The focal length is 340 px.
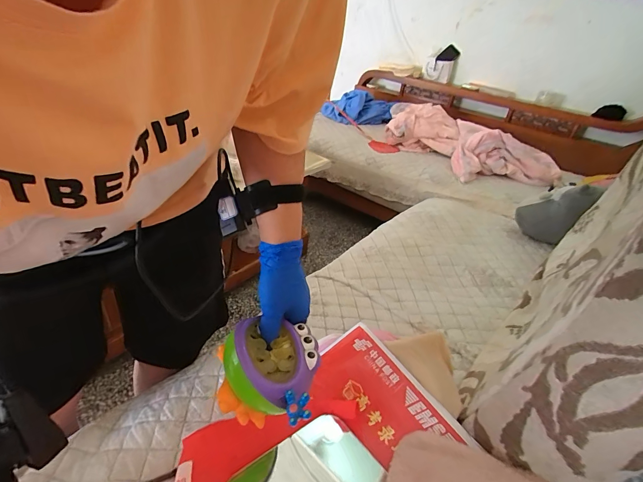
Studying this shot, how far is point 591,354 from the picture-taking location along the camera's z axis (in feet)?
1.023

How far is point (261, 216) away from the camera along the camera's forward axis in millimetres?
404

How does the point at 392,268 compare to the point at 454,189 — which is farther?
the point at 454,189

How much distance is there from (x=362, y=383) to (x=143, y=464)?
0.306 meters

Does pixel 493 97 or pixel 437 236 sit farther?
pixel 493 97

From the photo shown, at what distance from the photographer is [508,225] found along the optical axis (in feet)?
3.583

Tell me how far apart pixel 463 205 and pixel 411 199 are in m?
0.209

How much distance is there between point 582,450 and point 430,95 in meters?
1.989

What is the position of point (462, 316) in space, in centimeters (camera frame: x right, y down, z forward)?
(30.8, 16.5, 74.3)

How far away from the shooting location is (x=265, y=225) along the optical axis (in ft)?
1.321

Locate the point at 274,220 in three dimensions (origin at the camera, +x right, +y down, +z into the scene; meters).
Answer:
(-0.055, -0.024, 0.396)

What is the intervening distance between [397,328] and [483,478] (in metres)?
0.327

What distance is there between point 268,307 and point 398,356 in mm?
227

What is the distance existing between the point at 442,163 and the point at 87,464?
147.3 centimetres

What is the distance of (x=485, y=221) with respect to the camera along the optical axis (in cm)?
110.4

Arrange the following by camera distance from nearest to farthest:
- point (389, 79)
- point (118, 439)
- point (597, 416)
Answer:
1. point (597, 416)
2. point (118, 439)
3. point (389, 79)

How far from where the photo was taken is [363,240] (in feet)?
3.289

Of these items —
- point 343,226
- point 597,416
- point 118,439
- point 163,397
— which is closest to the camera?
point 597,416

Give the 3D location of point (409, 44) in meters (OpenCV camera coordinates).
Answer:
(0.530, -1.185, 2.047)

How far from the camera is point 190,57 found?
209 millimetres

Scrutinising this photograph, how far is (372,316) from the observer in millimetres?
700

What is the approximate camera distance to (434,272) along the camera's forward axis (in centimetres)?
86.0

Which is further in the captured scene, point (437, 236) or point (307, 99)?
point (437, 236)
